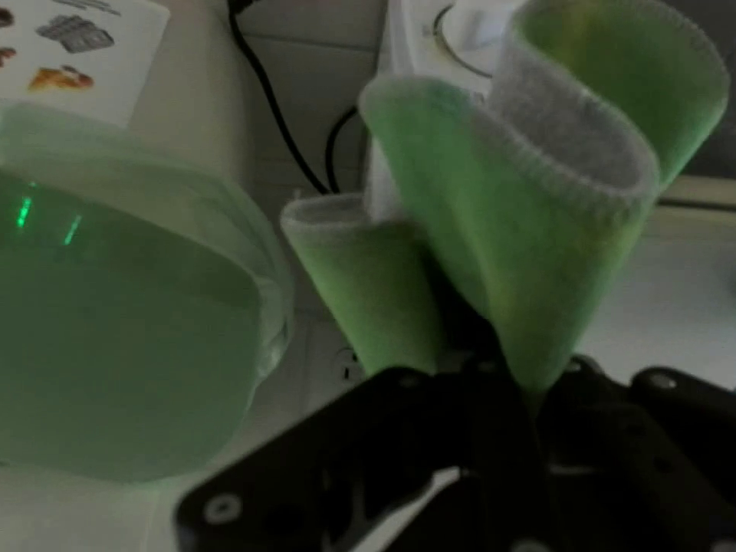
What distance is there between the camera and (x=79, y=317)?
0.202 metres

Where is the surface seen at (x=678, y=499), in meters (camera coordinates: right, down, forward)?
(0.043, 0.031, 0.076)

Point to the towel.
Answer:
(552, 252)

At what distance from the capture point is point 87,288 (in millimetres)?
194

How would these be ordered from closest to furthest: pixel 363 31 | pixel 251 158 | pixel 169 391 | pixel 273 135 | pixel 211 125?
pixel 169 391 < pixel 211 125 < pixel 251 158 < pixel 363 31 < pixel 273 135

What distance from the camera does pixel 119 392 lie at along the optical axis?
0.235 metres

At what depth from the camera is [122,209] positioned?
19.7cm

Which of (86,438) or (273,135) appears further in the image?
(273,135)

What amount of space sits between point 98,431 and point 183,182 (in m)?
0.120

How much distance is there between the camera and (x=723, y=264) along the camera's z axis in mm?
185

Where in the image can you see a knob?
[479,34]

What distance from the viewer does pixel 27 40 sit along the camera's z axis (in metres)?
0.242

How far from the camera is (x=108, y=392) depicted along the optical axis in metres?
0.235

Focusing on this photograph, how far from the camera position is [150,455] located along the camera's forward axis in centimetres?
27.3

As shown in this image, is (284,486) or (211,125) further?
(211,125)

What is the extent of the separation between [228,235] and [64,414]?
10.5 cm

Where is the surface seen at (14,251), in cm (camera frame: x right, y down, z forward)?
(-11.0, -0.8, 18.1)

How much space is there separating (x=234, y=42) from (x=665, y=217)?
0.256 meters

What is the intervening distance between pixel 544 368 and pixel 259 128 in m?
0.344
